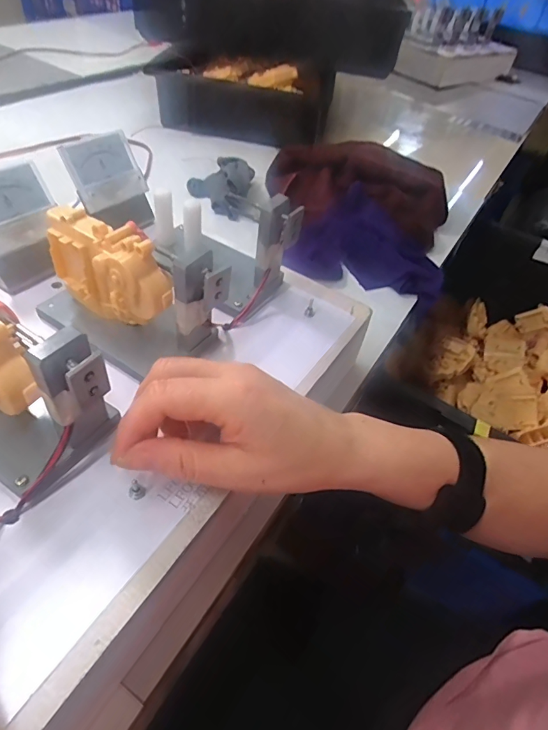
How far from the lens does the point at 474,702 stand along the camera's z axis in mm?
333

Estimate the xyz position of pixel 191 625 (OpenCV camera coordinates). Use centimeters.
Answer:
(-5.1, 16.2, 26.8)

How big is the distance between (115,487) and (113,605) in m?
0.060

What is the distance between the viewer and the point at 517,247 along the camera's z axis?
0.864 metres

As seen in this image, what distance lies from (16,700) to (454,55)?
1662mm

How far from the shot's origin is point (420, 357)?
2.561 feet

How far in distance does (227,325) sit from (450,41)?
58.47 inches

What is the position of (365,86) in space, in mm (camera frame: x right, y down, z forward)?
(241, -736, 1141)

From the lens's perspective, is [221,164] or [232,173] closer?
[232,173]

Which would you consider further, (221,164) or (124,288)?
(221,164)

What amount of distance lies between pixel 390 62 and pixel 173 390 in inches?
32.35

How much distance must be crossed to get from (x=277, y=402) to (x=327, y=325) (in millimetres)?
157

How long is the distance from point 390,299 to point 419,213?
179 mm

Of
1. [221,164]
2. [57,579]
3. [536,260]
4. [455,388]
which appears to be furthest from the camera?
[536,260]

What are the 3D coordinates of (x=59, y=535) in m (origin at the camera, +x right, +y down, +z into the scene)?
(-0.113, 0.089, 0.227)

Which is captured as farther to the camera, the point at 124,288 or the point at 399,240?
the point at 399,240

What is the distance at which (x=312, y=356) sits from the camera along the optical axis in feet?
1.161

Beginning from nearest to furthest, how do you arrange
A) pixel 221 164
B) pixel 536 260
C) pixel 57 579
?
pixel 57 579 → pixel 221 164 → pixel 536 260

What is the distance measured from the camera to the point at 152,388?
0.724ft

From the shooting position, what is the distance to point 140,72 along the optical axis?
731mm

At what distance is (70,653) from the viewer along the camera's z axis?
7.54 inches

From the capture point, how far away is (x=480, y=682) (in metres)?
0.356

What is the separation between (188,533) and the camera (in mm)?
235
